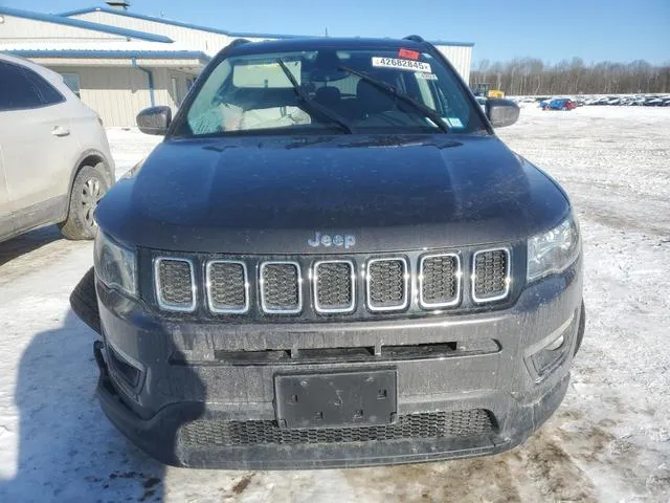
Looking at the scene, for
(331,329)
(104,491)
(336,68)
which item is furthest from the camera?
(336,68)

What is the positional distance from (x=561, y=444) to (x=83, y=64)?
24.7 metres

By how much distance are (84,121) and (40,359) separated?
9.88ft

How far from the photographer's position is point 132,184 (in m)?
2.17

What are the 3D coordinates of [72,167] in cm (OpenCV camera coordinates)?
(-245, -79, 497)

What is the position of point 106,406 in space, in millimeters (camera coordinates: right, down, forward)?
(-856, 578, 1992)

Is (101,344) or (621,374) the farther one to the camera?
(621,374)

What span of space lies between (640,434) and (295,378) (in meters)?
1.63

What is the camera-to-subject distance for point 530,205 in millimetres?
1865

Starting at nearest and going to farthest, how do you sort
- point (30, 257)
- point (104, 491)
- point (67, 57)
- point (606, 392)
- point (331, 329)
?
point (331, 329)
point (104, 491)
point (606, 392)
point (30, 257)
point (67, 57)

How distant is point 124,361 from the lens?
188 cm

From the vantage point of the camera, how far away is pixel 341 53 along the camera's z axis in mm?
3236

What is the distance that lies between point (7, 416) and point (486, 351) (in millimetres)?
2181

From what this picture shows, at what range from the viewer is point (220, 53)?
344 cm

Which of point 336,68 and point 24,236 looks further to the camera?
point 24,236

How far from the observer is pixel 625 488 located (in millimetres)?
1987

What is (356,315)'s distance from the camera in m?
1.66

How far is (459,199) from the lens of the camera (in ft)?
6.01

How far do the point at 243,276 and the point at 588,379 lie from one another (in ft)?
6.62

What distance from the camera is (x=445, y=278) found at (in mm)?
1686

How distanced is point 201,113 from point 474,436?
2.19m

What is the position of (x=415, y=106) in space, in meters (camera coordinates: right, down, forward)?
(0.43, -0.78, 2.85)

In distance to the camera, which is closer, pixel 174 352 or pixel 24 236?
pixel 174 352
